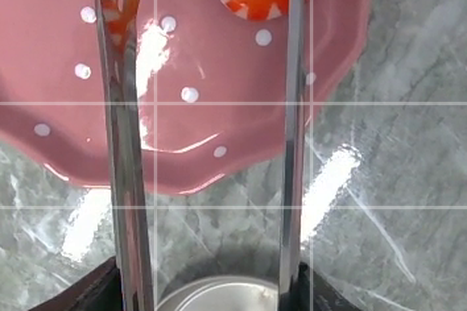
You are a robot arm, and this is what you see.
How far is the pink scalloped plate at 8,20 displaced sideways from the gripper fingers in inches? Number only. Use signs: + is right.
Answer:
-3.7
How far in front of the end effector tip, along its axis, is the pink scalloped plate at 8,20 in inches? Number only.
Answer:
5.0
